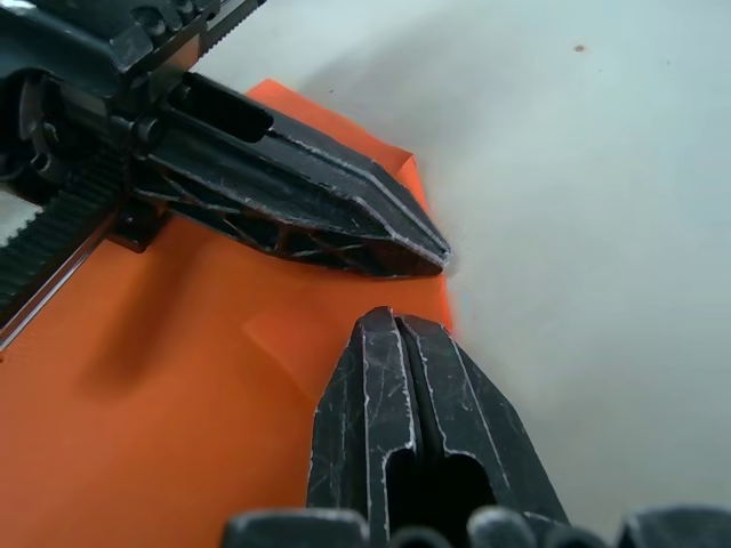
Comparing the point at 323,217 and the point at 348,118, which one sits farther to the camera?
the point at 348,118

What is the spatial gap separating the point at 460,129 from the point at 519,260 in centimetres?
4.9

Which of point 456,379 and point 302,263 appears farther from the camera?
point 302,263

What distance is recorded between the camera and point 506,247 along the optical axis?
11.2 centimetres

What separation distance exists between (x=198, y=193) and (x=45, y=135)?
1.28 inches

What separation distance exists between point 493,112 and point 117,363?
4.97 inches

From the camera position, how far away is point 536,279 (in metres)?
0.106

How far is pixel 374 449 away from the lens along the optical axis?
0.058 m

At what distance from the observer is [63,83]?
83mm

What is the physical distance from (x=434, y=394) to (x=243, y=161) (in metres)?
0.063

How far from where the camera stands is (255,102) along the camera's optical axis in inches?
4.00

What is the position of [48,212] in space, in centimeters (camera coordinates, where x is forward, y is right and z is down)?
(9.3, -6.7, -1.2)

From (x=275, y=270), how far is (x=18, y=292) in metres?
0.054

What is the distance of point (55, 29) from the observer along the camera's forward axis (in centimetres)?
8.0

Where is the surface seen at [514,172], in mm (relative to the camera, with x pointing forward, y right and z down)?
(124, 41, -27)

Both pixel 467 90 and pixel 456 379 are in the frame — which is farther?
pixel 467 90

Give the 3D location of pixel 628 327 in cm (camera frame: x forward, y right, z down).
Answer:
(9.5, 5.6, 1.2)

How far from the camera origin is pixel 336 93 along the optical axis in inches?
5.98

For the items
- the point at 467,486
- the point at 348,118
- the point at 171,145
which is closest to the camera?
the point at 467,486

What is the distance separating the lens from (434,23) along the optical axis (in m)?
0.168

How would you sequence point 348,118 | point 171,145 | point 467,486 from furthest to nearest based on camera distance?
point 348,118 > point 171,145 > point 467,486

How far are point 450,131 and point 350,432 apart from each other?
0.336 ft

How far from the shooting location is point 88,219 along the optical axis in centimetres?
9.3
